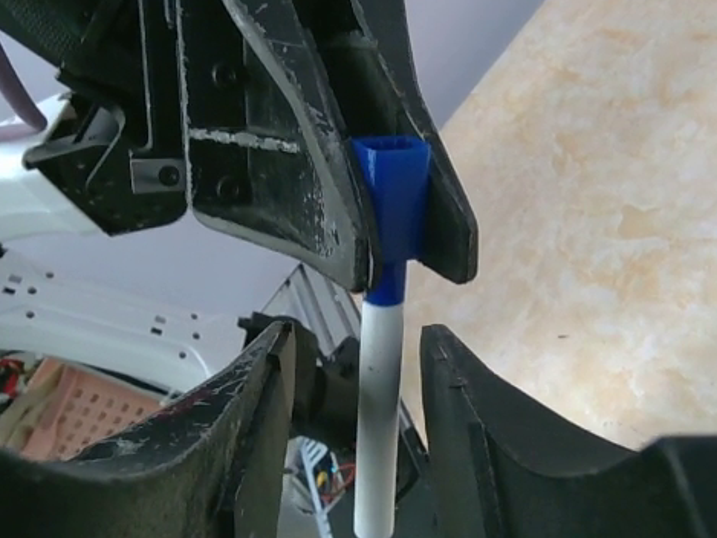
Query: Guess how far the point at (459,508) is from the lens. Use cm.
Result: ~9.5 cm.
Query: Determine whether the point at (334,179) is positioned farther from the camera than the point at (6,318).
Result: No.
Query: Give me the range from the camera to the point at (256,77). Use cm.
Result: ~15.0 cm.
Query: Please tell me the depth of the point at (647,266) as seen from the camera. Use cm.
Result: ~40.8 cm.
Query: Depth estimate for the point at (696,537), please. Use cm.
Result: ~3.5 cm.
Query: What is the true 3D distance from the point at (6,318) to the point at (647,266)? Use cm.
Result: ~44.7 cm.
